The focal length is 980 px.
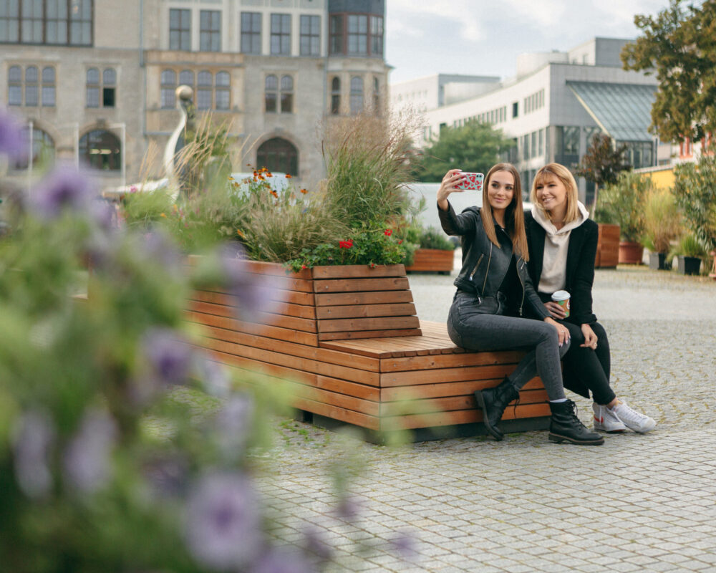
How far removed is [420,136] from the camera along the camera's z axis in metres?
7.97

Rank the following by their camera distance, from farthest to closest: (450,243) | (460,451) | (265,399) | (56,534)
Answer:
(450,243) > (460,451) > (265,399) > (56,534)

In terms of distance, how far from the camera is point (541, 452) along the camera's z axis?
5445 millimetres

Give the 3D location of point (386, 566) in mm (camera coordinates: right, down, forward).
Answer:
(103, 996, 3480)

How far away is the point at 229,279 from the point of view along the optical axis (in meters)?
1.21

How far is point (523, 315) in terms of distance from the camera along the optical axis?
6074mm

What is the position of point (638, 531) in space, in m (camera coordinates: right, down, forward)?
(1.13, 0.99, 3.96)

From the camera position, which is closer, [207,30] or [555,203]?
[555,203]

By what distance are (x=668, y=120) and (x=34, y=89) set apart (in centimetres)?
4045

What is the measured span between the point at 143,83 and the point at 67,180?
58064 millimetres

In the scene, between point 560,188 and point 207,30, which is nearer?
point 560,188

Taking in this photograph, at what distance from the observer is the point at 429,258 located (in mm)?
23547

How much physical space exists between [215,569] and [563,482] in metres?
3.96

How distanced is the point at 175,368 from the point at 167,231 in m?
0.42

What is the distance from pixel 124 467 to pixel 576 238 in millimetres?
5369

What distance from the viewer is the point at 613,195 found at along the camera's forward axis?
29234 mm

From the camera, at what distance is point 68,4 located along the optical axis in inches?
2269

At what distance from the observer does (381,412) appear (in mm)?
5387

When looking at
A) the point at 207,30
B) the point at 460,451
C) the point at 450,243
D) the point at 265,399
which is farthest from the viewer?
the point at 207,30

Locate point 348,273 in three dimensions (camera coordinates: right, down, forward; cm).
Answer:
(-6, -8, 607)

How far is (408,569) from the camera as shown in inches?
137

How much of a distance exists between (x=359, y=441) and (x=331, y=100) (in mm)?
58911

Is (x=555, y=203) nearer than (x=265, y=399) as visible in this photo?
No
